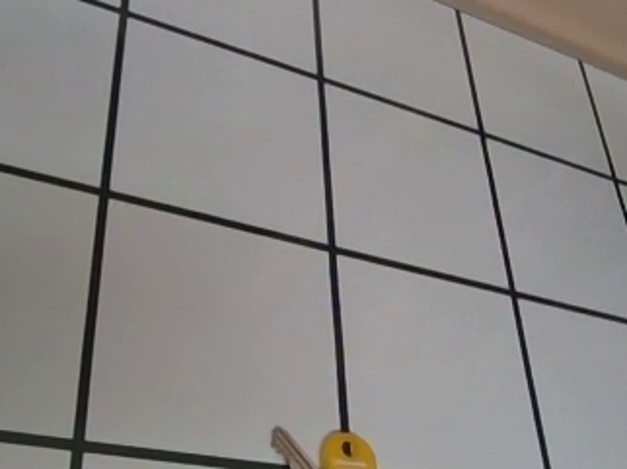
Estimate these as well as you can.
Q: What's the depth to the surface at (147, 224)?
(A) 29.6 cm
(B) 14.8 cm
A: A
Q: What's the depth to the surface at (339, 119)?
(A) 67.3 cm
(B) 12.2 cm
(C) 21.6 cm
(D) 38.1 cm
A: D
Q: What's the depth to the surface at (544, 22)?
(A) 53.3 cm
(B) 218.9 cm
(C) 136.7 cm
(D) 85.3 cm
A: A
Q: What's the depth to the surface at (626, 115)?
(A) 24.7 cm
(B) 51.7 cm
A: B
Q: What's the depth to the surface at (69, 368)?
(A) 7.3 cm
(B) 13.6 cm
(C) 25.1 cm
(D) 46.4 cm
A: C
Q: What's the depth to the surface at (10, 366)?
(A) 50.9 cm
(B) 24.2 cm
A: B
